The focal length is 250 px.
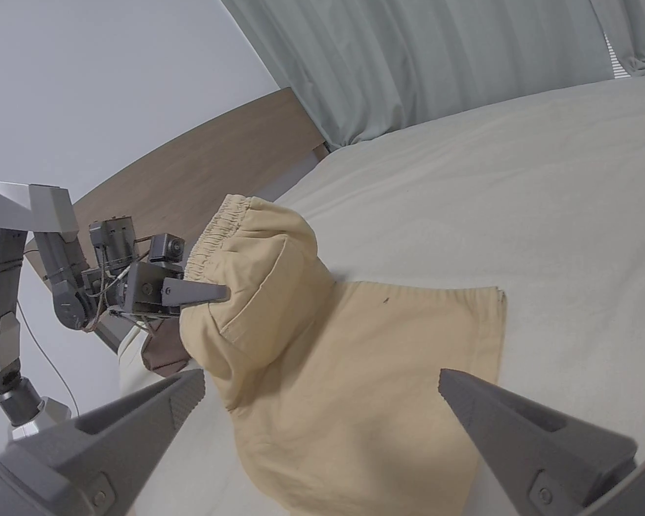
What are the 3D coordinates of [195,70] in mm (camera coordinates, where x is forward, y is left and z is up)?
(985, 633, 921)

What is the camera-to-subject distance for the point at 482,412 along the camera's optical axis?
67 millimetres

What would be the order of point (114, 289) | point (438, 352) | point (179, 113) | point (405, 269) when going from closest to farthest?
point (438, 352)
point (114, 289)
point (405, 269)
point (179, 113)

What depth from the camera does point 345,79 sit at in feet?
3.646

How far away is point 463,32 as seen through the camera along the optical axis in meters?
0.682

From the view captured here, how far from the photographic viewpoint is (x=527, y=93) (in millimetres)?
705

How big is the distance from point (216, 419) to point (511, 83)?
4.354 feet

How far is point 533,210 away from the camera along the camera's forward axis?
11.30 inches

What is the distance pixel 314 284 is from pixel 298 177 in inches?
43.75

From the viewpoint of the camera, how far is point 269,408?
266mm

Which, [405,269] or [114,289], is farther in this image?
[405,269]

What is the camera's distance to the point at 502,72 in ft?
2.325

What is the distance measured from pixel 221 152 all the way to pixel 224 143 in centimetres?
4.9

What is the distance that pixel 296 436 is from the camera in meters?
0.228

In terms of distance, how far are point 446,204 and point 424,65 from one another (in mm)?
882

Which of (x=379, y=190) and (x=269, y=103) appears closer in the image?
(x=379, y=190)

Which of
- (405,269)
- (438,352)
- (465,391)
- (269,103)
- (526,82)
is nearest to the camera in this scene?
(465,391)

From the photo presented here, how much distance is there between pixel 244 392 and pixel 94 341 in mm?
874

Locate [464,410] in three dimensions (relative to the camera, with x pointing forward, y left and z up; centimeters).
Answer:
(7.8, -5.1, -5.6)

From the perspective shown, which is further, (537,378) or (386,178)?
(386,178)

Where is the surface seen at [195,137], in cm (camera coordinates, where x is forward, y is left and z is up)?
(96.9, 55.8, 52.1)

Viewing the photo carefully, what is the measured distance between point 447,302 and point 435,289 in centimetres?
2.7

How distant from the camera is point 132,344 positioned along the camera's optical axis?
0.678m
